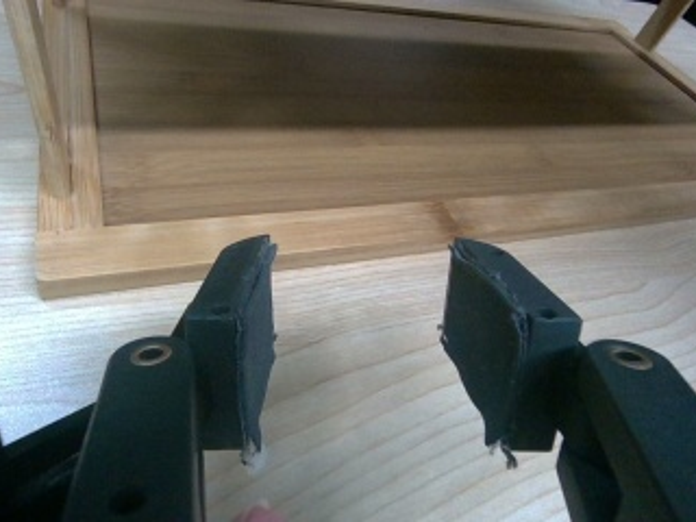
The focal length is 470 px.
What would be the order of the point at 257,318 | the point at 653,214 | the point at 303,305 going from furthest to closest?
1. the point at 653,214
2. the point at 303,305
3. the point at 257,318

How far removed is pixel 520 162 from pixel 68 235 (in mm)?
218

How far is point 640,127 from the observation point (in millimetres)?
323

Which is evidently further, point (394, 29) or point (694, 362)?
point (394, 29)

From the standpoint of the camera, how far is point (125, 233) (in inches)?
6.00

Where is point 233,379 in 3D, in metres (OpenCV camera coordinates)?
(-0.019, 0.019, 0.075)

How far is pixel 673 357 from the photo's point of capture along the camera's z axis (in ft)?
0.655

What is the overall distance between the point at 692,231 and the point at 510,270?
0.234m

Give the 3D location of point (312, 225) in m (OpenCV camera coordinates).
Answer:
(-0.014, -0.014, 0.179)

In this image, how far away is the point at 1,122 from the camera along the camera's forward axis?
18.1 centimetres

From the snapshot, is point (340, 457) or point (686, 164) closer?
point (340, 457)

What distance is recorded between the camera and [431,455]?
14.4 centimetres

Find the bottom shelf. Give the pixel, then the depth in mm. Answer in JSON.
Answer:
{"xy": [423, 164], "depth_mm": 232}

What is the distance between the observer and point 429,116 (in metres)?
0.262

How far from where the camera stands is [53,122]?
0.135 meters

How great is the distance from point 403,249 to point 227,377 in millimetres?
125

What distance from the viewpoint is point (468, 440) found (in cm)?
15.1

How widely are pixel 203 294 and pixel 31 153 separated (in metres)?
0.146
